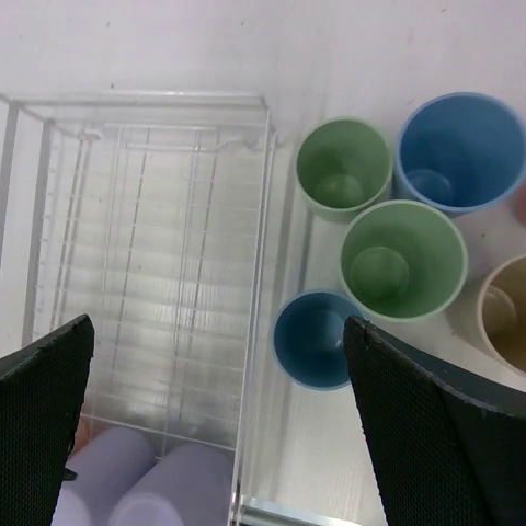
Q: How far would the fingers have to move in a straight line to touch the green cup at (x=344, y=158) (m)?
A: 0.303 m.
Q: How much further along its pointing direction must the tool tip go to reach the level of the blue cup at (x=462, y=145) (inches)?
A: Something like 8.5 in.
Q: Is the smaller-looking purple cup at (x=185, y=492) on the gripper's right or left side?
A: The smaller-looking purple cup at (x=185, y=492)? left.
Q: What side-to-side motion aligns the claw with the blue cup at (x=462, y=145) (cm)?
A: From here, 20.0 cm right.
